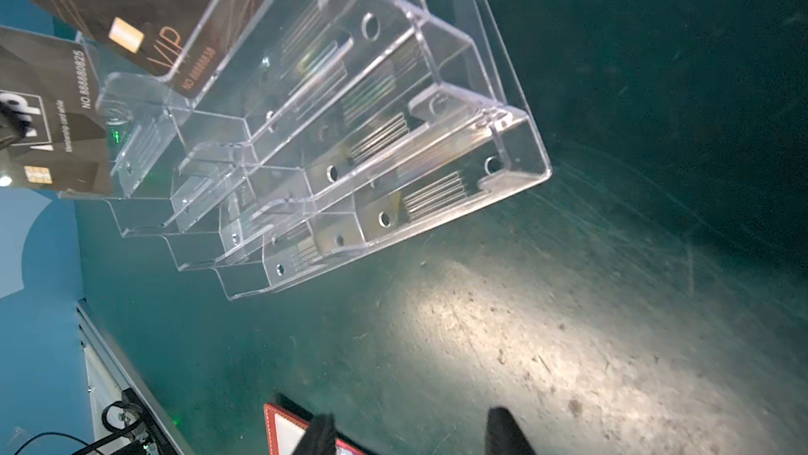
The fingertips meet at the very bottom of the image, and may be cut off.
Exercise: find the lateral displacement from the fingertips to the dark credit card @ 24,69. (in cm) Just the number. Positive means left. +14.2
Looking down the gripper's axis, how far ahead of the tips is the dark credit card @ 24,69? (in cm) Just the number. 9.6
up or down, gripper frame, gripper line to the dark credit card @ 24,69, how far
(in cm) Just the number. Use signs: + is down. -6.8
